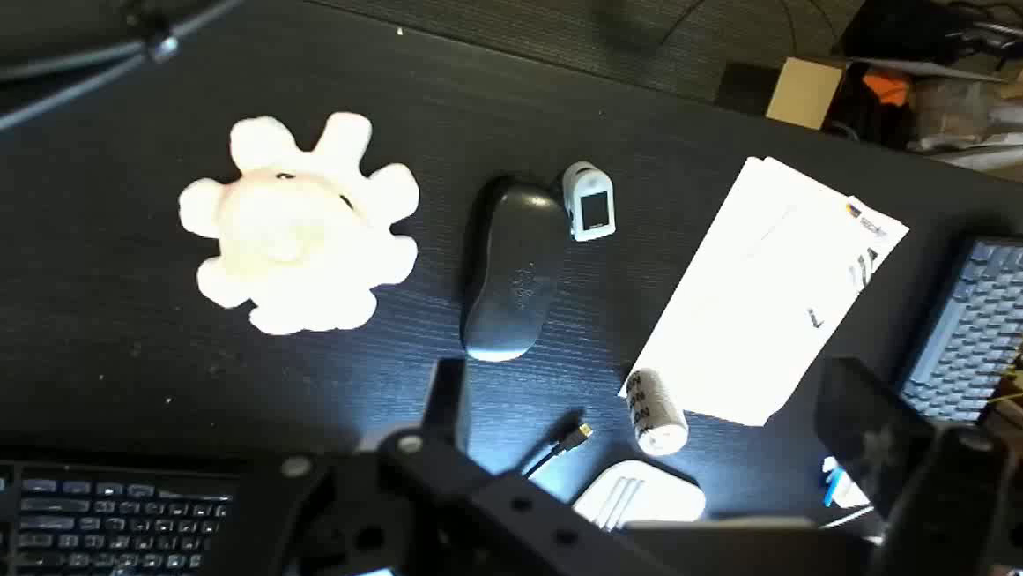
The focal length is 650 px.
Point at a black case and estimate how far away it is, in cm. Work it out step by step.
Position in the image: (514, 273)
Opposite edges: (478, 360), (538, 184)
Span in the image = sqrt((538 - 478)^2 + (360 - 184)^2) = 186 px
Physical span: about 16.7 cm
Distance from the camera = focal length * physical span / span in the image = 650 * 16.7 / 186 = 58.4 cm
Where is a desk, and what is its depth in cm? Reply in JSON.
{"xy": [135, 370], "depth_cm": 54.3}
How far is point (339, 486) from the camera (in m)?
0.11
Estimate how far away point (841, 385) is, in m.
0.15
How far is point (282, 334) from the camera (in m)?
0.56
